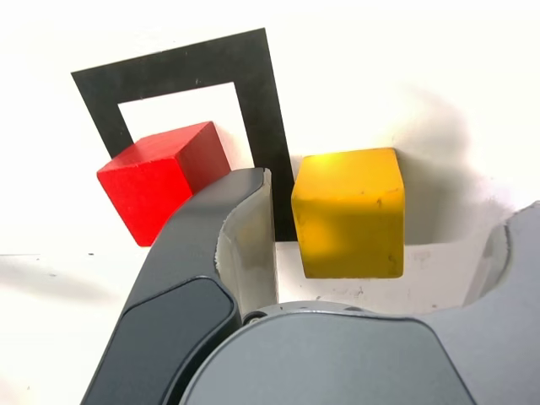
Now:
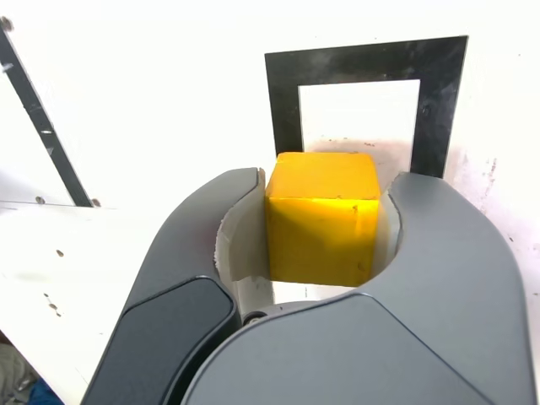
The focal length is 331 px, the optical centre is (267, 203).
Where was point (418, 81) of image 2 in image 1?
[232, 84]
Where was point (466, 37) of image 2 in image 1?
[263, 30]
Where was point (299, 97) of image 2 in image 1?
[122, 116]
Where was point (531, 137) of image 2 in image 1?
[368, 132]
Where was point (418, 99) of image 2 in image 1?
[239, 102]
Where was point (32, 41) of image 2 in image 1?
out of view
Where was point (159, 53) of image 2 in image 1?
out of view
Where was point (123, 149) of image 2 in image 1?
out of view
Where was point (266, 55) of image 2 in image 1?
[72, 74]
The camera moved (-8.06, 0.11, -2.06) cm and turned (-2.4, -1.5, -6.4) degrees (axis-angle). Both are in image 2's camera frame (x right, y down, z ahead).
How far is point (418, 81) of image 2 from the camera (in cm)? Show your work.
Match in image 1: (232, 84)
Lens distortion: small
Without the rotation = (232, 84) rotated by (2.4, 1.5, 6.4) degrees = (255, 66)
Parallax in x = 255 - 418 = -163 px
Pixels from centre = 255 - 267 = -12 px
Depth = (focal length × move right - pixels from centre × move ahead) / parallax = (331 × (-8.06) - (-12) × (-2.06)) / (-163) = (-2667.86 - 24.72) / (-163) = -2692.58 / (-163) = 16.5 cm
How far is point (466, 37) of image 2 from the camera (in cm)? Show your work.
Match in image 1: (263, 30)
Lens distortion: small
Without the rotation = (263, 30) rotated by (2.4, 1.5, 6.4) degrees = (292, 13)
Parallax in x = 292 - 466 = -174 px
Pixels from centre = 292 - 267 = 25 px
Depth = (focal length × move right - pixels from centre × move ahead) / parallax = (331 × (-8.06) - 25 × (-2.06)) / (-174) = (-2667.86 - (-51.5)) / (-174) = -2616.36 / (-174) = 15.0 cm
